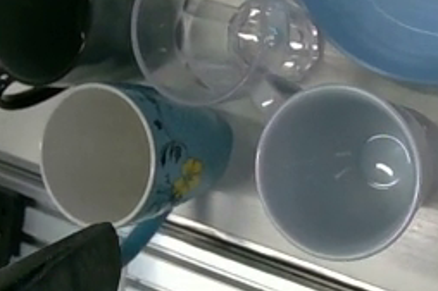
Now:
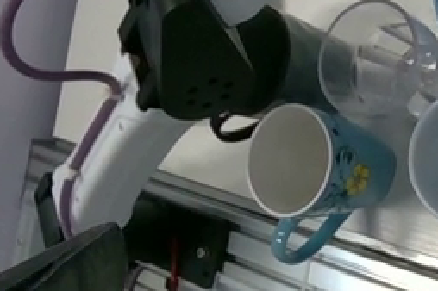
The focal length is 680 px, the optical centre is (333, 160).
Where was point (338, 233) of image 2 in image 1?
[165, 219]
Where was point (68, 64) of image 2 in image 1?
out of view
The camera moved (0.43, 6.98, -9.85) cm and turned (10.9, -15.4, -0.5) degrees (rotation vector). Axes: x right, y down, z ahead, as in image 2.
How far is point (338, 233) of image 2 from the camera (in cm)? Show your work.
In image 1: (165, 219)
Lens distortion: small
With the camera's turn undone = (165, 219) rotated by (-10.9, 15.4, 0.5) degrees = (348, 349)
Parallax in y = 349 - 233 = 116 px
Pixels from centre = 349 - 160 = 189 px
Depth = (focal length · move down - pixels from centre · move ahead) / parallax = (680 · 6.98 - 189 · (-9.85)) / 116 = (4746.4 - (-1861.65)) / 116 = 6608.05 / 116 = 57.0 cm
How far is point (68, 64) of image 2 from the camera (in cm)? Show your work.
In image 1: out of view, so can't triangulate
Depth by eye ≈ 87.5 cm
